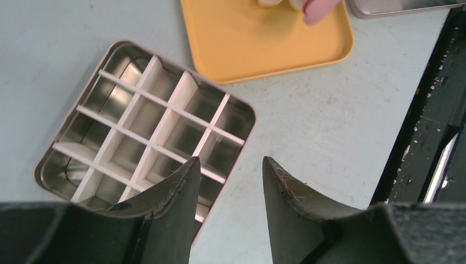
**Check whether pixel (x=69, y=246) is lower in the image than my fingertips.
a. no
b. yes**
b

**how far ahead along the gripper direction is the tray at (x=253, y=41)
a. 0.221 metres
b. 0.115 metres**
a

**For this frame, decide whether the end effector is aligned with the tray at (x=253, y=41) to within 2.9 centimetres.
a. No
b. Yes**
a

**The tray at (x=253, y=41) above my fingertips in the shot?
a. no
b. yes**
b

